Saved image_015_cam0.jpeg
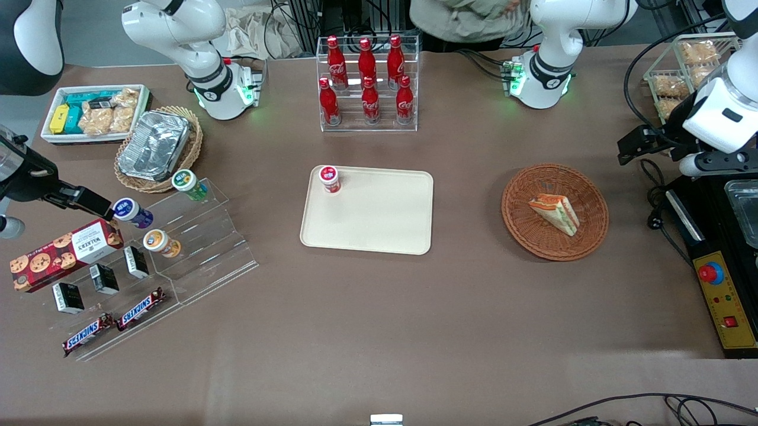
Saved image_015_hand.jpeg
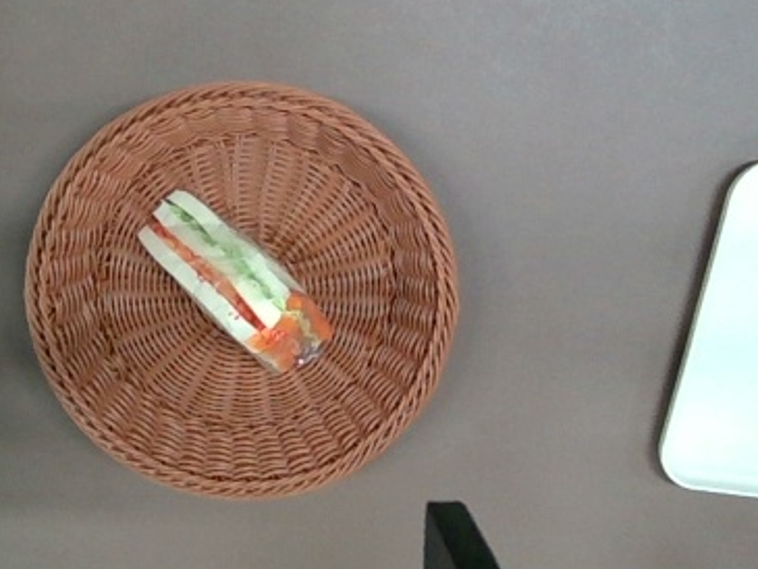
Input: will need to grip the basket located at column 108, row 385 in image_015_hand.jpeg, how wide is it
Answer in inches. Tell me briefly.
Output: About 11.5 inches, judging by the image.
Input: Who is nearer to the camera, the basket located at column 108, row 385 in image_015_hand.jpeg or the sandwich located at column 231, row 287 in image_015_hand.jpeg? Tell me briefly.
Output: The sandwich is nearer.
